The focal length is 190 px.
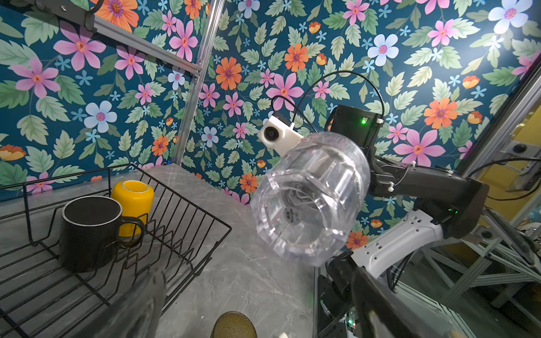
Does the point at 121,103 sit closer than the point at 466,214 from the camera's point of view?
No

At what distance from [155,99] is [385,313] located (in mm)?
802

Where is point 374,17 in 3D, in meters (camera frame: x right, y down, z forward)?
(0.372, -0.464, 0.606)

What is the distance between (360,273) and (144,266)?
0.455 meters

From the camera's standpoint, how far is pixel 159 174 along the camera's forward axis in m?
0.743

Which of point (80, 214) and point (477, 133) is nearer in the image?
point (80, 214)

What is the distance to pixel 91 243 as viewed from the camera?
1.022ft

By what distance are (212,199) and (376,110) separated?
667mm

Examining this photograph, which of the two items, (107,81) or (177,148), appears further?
(177,148)

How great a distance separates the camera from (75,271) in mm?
326

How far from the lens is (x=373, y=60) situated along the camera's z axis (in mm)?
630

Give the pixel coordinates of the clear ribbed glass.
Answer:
[307, 198]

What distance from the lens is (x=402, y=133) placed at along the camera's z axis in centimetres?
64.6

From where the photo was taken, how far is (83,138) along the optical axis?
523 mm

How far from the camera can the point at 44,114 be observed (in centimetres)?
43.0

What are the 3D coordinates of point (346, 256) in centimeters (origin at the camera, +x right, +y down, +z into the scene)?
(21.4, 19.7, 46.2)

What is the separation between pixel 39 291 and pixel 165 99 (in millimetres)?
606

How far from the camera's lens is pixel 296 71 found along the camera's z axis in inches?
27.78
